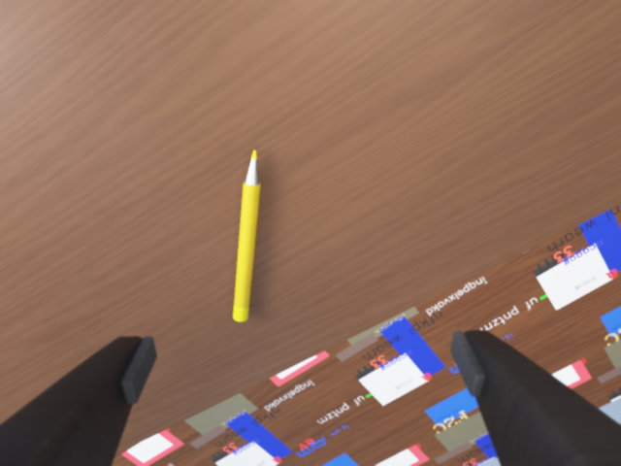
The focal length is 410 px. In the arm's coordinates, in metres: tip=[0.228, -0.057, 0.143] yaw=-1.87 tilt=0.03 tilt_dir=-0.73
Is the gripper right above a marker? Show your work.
Marker: at (246, 241)
Where the gripper would land: (298, 161)
Error right in the picture ≈ -0.036 m
Error up in the picture ≈ -0.052 m
Picture right, in the arm's axes = (cos(yaw), sin(yaw)) = (cos(-1.87), sin(-1.87)) = (-0.295, -0.956)
Picture up, in the arm's axes = (-sin(yaw), cos(yaw)) = (0.956, -0.295)
Move = error right × picture right + error up × picture up = -0.036 × (-0.295, -0.956) + (-0.052) × (0.956, -0.295) = (-0.039, 0.050) m
Goal = tip + move = (0.228, -0.057) + (-0.039, 0.050) = (0.189, -0.007) m
Distance to move = √((-0.039)² + 0.050²) = 0.063 m
Lined up (within 0.02 m)? 0.063 ≥ 0.02, so no
